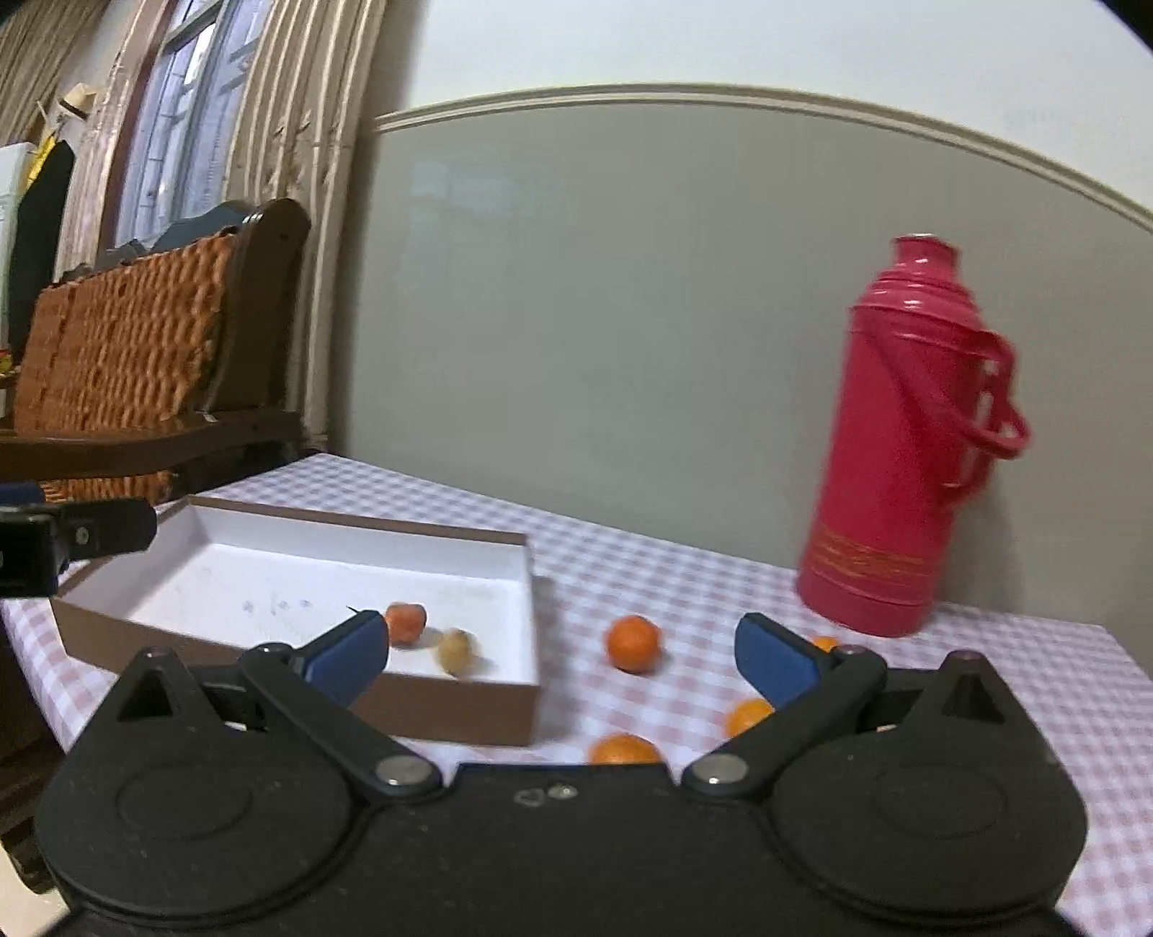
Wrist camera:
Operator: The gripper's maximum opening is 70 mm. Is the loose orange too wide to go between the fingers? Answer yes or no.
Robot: no
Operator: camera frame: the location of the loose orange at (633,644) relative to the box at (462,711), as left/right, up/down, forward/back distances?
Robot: right: 99 mm, up: 12 mm, forward: 88 mm
